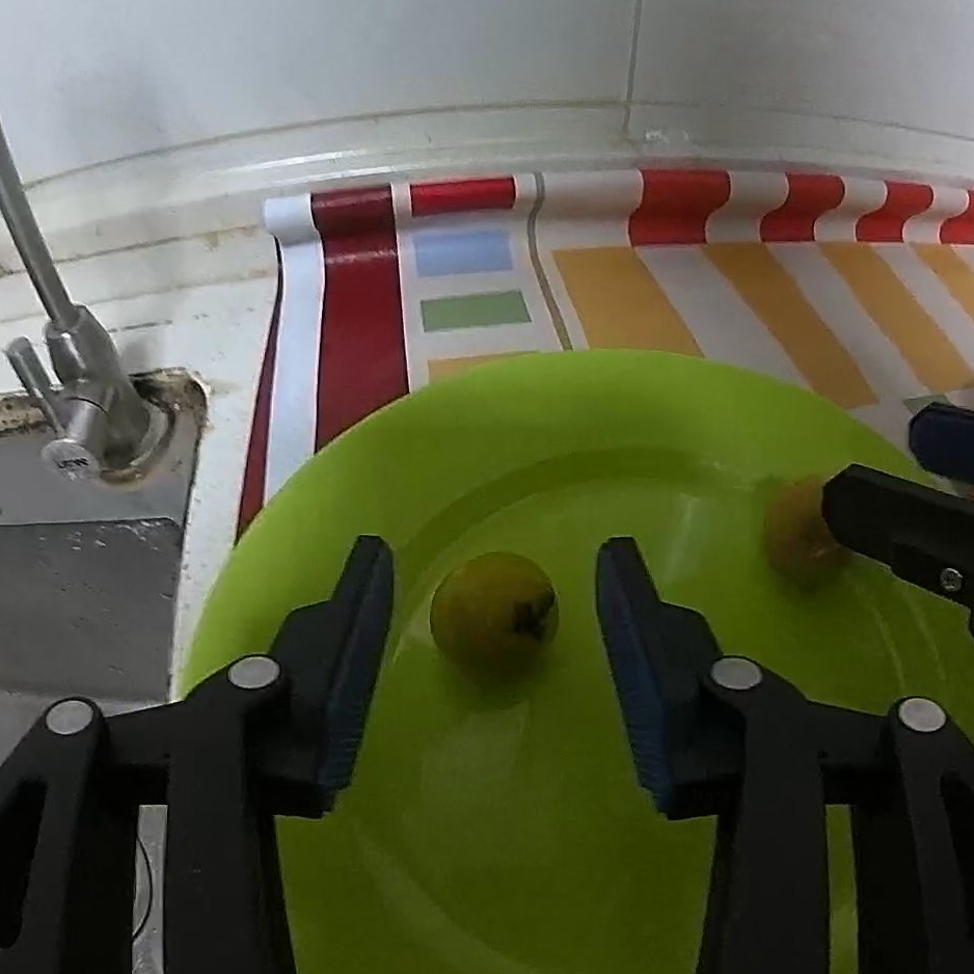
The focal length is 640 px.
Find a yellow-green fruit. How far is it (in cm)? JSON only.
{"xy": [494, 614], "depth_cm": 12.9}
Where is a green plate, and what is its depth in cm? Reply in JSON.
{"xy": [555, 882], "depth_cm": 10.6}
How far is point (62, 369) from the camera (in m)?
0.182
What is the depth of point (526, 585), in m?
0.133
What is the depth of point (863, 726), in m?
0.067
